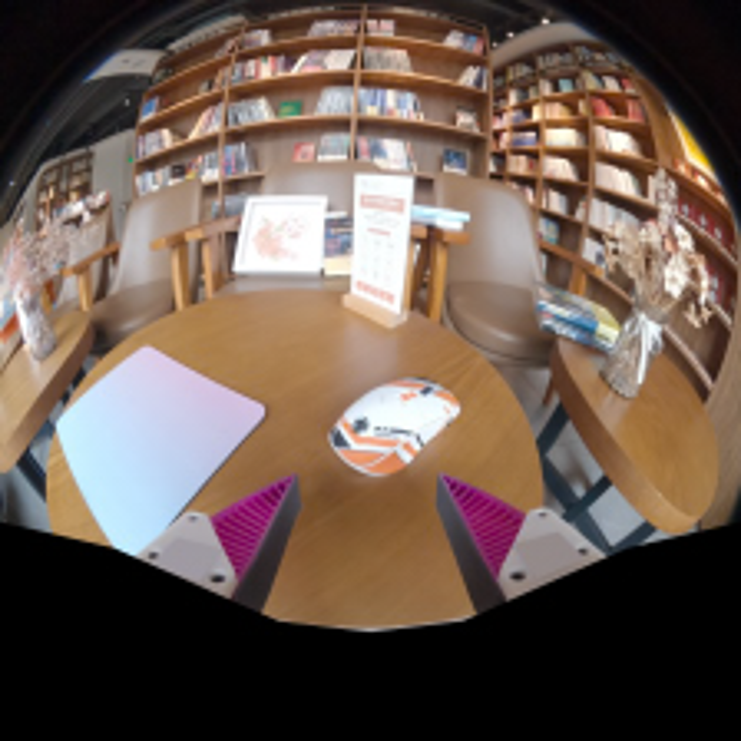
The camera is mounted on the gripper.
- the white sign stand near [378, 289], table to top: 8 inches.
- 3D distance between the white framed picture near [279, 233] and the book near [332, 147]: 40 inches.
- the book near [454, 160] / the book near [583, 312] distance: 64 inches.
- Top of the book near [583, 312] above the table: 2 inches.
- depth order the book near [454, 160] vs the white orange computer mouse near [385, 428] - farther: The book.
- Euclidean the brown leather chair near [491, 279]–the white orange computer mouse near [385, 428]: 37 inches.
